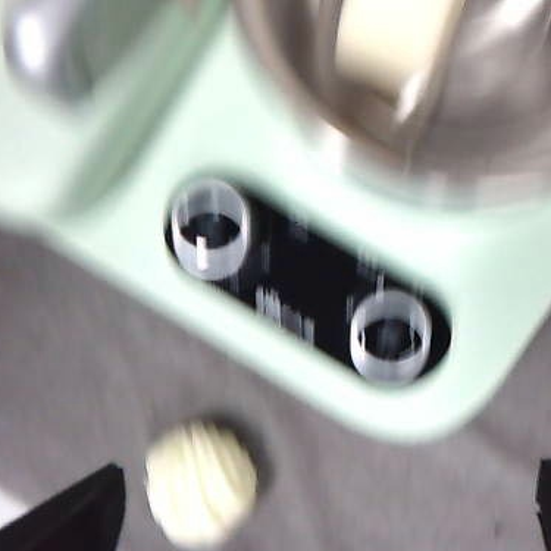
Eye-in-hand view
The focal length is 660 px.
[request] Suppose the picture is mirrored top-to-bottom. Is the smooth cream bun at pixel x=395, y=19 then to the left or right of the ridged bun at pixel x=203, y=482?
[reply] right
[request] Drawing a vertical line through the ridged bun at pixel x=203, y=482, how many of the smooth cream bun at pixel x=395, y=19 and the ridged bun at pixel x=203, y=482 lie strictly to its right in the picture: one or none?
[reply] one
[request] Suppose a depth sensor read the smooth cream bun at pixel x=395, y=19 as exactly as far away as the ridged bun at pixel x=203, y=482, and the reading for the ridged bun at pixel x=203, y=482 was accurate. Was the reading for the smooth cream bun at pixel x=395, y=19 too high or too low?
[reply] too high
